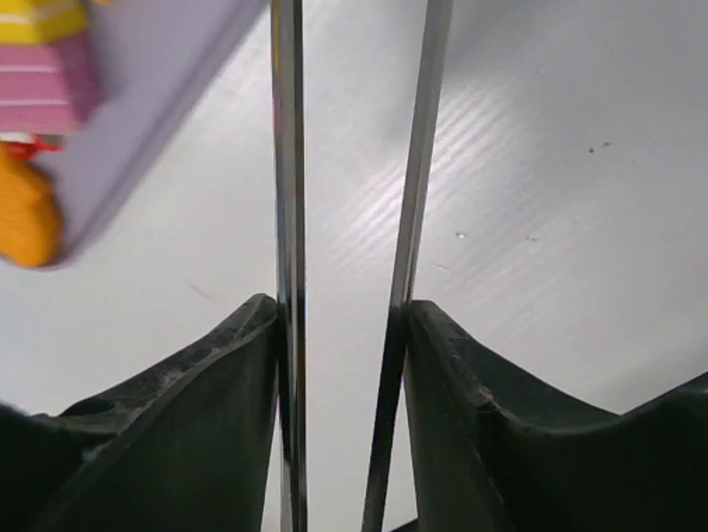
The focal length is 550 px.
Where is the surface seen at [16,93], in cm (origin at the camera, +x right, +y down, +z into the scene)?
(-12.2, -6.2, 19.4)

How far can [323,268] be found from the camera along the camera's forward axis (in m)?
0.260

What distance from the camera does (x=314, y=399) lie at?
1.046ft

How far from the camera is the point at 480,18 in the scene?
18.4cm

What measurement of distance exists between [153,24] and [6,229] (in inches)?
4.86

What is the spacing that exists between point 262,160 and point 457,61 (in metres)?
0.089

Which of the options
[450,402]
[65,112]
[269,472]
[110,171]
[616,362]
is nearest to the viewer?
[450,402]

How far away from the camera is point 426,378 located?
0.345ft

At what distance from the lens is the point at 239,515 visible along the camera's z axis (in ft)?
0.304

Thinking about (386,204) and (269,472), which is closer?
(386,204)

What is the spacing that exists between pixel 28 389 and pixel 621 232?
0.359 meters

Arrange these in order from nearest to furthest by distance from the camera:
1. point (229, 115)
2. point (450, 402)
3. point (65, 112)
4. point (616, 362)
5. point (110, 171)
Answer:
1. point (450, 402)
2. point (65, 112)
3. point (229, 115)
4. point (110, 171)
5. point (616, 362)

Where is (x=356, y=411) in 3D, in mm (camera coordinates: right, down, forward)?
(2, 83, 320)

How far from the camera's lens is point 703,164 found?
204 millimetres

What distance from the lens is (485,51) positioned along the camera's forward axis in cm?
19.0

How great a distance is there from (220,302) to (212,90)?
0.370ft

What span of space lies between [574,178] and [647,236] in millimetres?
42

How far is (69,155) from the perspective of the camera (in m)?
0.239

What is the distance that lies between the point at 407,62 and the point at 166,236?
0.462 ft

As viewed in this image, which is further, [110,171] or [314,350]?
[314,350]

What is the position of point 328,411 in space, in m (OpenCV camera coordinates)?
(-0.015, 0.084, 0.324)

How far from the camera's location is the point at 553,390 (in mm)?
86

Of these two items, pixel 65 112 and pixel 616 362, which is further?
pixel 616 362
